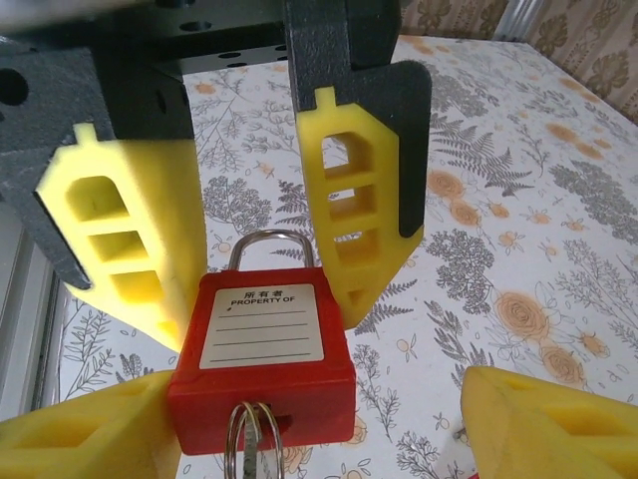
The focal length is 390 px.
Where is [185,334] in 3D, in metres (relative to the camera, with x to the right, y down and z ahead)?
(-0.035, 0.025, 0.100)

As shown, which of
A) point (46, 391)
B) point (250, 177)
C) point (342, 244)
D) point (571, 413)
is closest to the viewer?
point (571, 413)

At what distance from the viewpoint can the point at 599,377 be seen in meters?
0.268

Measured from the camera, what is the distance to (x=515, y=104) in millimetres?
533

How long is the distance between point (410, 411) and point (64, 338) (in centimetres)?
20.8

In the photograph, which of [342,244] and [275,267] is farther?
[275,267]

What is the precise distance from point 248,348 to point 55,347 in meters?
0.195

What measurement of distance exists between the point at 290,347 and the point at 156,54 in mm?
77

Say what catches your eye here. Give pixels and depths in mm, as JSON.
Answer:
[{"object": "red padlock", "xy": [260, 354], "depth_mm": 84}]

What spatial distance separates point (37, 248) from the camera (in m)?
0.261

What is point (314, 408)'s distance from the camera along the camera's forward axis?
80 mm

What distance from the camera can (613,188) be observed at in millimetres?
434

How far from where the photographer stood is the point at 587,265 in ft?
1.120

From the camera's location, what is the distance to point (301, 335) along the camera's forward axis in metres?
0.090

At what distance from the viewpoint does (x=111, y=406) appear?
72 mm

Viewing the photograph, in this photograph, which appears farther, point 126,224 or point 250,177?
point 250,177

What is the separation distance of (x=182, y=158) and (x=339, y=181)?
53 mm

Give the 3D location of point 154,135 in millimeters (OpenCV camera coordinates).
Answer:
(-39, -24, 89)
